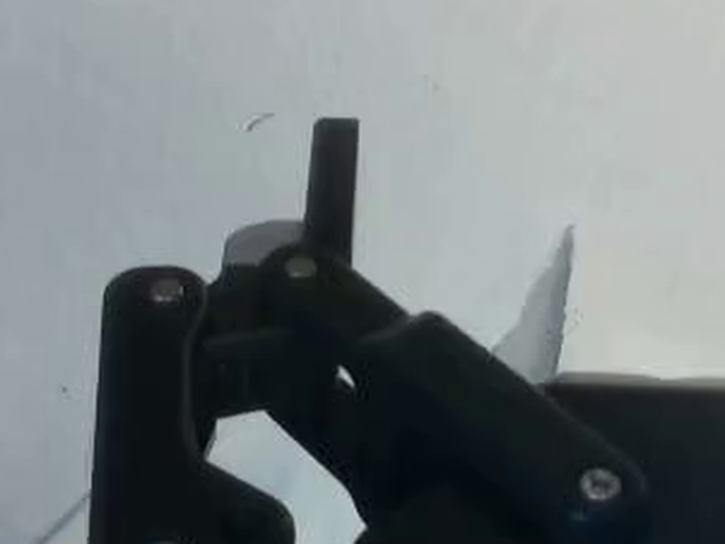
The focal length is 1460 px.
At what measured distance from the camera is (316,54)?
62.7 centimetres

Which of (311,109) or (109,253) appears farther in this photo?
(109,253)

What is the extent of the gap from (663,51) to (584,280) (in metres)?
0.13

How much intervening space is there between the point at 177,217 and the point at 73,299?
81mm

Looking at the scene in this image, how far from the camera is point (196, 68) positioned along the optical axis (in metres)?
0.64

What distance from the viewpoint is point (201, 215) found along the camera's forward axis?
693 mm

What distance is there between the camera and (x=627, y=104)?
0.63 meters

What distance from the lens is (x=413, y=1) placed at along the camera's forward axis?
1.990ft

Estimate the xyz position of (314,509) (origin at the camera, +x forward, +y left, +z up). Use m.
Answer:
(0.805, 0.027, -0.131)

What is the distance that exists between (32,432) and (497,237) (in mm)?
292

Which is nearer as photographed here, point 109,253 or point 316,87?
point 316,87

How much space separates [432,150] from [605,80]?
8.3 centimetres

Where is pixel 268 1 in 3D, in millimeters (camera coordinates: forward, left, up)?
(612, 38, 111)

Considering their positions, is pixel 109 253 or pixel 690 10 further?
pixel 109 253

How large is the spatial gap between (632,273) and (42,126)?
281 mm

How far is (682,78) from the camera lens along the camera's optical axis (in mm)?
622

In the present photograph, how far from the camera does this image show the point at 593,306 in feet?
2.33

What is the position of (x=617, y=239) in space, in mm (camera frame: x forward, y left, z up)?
(683, -119, 15)

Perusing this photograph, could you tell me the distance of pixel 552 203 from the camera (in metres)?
0.67

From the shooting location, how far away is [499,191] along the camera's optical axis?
2.195 feet

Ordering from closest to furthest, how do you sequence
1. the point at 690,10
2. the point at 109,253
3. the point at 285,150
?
the point at 690,10 < the point at 285,150 < the point at 109,253

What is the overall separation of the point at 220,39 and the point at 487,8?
11.3cm

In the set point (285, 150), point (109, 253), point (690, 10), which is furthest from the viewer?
point (109, 253)
